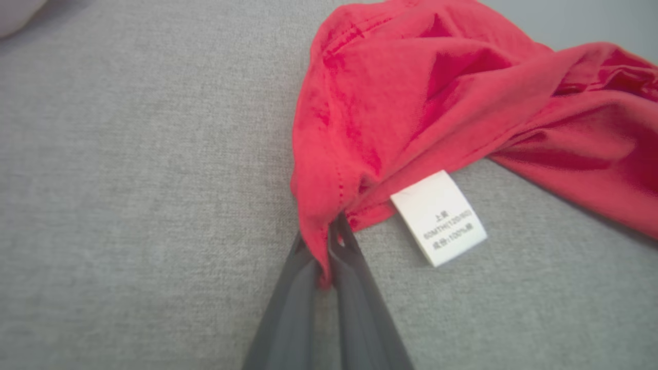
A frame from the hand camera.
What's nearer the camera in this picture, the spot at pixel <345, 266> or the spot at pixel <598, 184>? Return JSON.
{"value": "spot at pixel <345, 266>"}
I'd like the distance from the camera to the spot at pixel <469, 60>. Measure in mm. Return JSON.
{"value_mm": 122}
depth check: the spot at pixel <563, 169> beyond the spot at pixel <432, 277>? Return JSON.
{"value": true}
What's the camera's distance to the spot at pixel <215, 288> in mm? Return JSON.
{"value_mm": 85}
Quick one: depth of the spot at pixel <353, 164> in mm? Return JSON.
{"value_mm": 90}
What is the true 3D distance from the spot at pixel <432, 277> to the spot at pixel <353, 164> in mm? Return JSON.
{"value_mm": 57}
